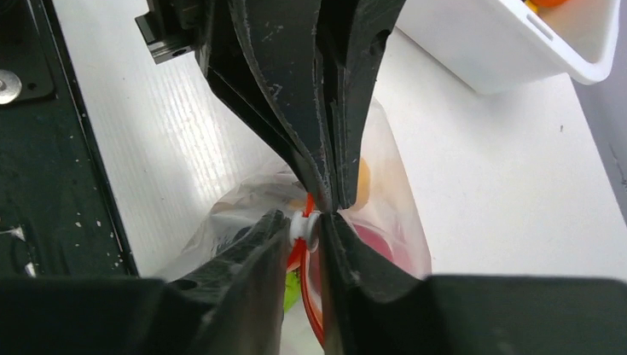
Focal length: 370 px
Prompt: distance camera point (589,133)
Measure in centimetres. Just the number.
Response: 60.5

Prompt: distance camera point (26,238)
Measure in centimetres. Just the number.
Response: 28.5

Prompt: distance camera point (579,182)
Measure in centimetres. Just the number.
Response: 57.5

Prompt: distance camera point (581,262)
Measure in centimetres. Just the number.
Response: 54.7

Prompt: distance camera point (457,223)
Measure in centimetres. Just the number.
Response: 46.4

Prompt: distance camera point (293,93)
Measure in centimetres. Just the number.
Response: 10.5

